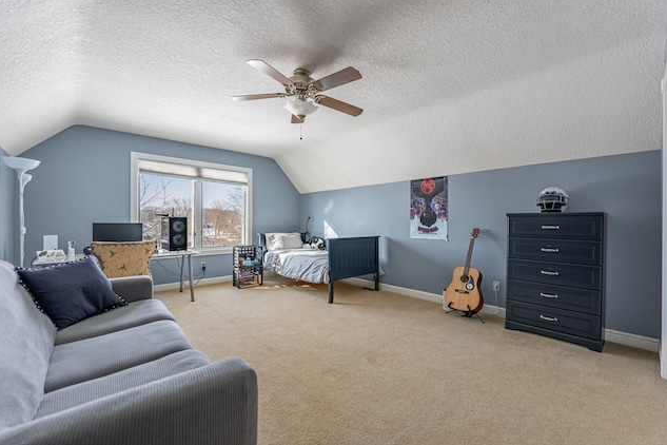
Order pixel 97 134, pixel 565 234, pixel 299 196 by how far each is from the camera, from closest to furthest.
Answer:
pixel 565 234
pixel 97 134
pixel 299 196

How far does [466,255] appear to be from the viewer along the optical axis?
377 cm

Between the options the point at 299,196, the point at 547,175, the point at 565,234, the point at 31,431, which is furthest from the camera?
the point at 299,196

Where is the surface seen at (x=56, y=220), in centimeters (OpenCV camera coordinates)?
(-358, -2, 375)

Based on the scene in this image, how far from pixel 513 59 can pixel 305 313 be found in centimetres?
318

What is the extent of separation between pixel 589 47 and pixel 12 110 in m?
4.46

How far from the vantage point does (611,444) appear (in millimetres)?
1450

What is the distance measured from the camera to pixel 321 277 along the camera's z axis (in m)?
4.05

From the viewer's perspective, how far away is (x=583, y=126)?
2694 millimetres

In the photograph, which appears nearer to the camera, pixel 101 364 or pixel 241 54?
pixel 101 364

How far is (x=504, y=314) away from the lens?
343 centimetres

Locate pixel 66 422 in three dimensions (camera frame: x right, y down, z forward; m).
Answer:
(-0.64, 0.48, 0.69)

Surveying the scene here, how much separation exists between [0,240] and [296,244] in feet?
12.2

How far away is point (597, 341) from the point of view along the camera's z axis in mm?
2454

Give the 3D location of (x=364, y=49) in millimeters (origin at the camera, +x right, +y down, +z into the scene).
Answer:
(229, -1300, 2176)

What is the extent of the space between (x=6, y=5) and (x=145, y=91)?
1.46 meters

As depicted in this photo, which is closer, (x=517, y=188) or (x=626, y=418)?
(x=626, y=418)

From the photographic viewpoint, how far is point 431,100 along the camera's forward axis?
3030 millimetres

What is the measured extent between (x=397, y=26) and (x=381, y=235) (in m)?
3.24

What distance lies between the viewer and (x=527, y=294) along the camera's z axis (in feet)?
9.35

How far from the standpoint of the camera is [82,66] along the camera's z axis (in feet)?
7.76

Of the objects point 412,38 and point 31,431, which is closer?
point 31,431

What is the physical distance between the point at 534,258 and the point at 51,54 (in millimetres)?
4263
